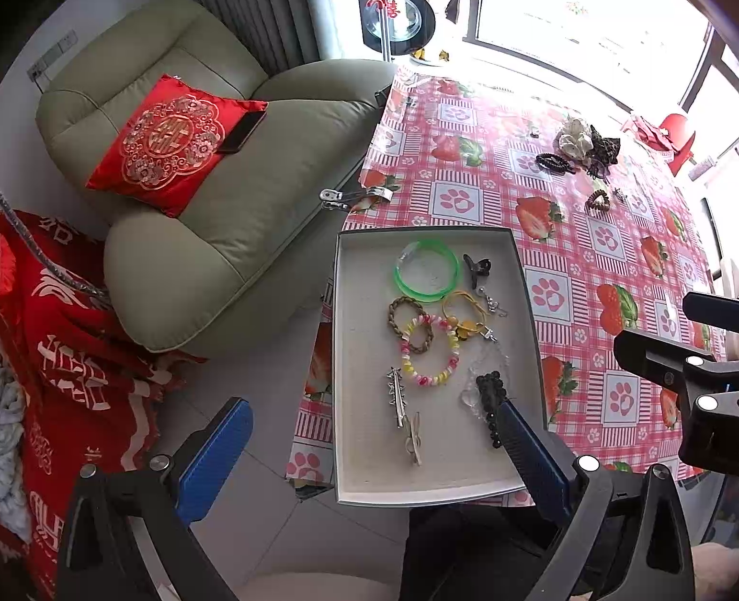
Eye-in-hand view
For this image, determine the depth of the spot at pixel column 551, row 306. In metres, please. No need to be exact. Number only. 0.32
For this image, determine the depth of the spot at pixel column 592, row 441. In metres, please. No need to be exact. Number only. 0.25
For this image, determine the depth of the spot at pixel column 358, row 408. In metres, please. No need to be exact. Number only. 0.29
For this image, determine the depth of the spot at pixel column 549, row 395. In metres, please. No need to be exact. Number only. 0.28
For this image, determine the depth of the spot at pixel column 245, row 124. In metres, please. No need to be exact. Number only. 0.65
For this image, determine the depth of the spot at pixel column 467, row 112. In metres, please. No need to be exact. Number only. 0.49
